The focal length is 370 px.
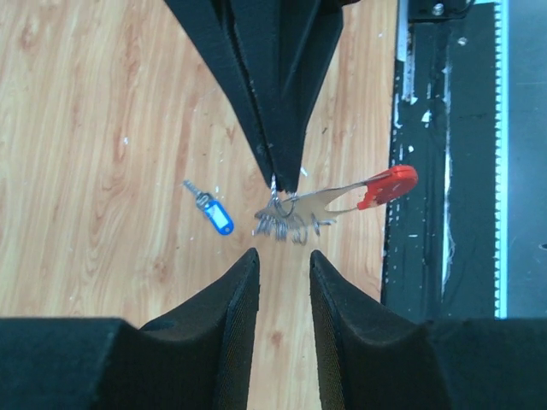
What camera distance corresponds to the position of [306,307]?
432 millimetres

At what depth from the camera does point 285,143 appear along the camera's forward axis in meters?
0.136

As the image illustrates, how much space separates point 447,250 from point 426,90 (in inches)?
7.70

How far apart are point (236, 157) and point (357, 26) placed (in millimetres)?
234

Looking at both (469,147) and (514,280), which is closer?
(514,280)

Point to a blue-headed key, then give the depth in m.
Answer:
[210,208], 0.469 m

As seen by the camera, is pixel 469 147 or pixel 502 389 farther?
pixel 469 147

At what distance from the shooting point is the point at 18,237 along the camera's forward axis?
521 mm

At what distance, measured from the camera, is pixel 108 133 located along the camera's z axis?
0.522 m

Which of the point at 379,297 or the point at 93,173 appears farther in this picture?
the point at 93,173

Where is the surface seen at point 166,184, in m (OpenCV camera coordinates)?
(-0.142, -0.028, 0.493)

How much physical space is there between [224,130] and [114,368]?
47.4 centimetres

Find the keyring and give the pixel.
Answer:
(343,198)

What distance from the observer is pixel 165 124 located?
508 millimetres

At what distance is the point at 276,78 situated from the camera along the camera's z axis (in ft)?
0.401

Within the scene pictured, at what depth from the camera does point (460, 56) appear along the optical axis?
1.461 feet

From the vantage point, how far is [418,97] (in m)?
0.449

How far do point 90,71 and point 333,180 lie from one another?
1.289 feet

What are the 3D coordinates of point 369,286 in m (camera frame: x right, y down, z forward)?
(0.111, 0.094, 0.423)
